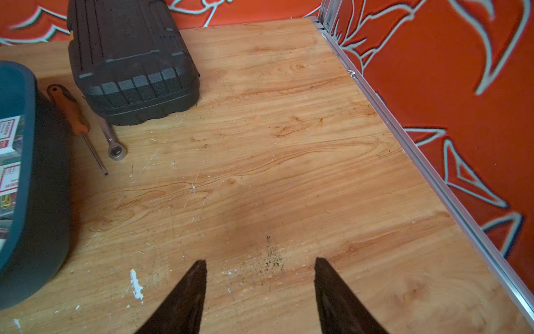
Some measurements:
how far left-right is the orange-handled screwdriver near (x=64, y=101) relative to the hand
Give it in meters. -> About 0.273 m to the left, I think.
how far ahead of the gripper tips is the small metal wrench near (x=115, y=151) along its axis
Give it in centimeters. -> 16.3 cm more.
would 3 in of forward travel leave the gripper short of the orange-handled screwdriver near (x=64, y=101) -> yes
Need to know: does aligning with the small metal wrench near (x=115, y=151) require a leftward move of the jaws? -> yes
